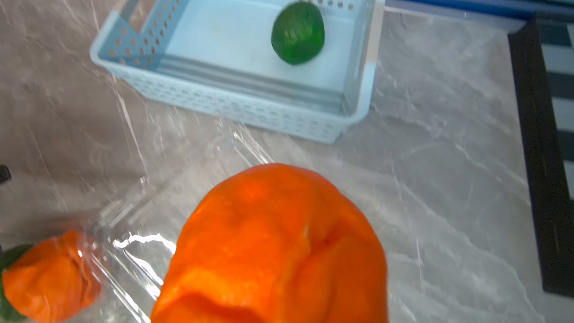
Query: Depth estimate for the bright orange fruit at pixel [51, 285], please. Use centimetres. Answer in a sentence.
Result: Seen from the camera, the bright orange fruit at pixel [51, 285] lies at a depth of 20.5 centimetres.
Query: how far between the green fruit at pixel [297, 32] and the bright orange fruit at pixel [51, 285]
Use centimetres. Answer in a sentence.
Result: The bright orange fruit at pixel [51, 285] lies at a distance from the green fruit at pixel [297, 32] of about 34.9 centimetres.
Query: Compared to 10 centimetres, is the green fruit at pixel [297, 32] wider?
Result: No.
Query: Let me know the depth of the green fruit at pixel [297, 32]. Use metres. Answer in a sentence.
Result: The green fruit at pixel [297, 32] is at a depth of 0.278 metres.
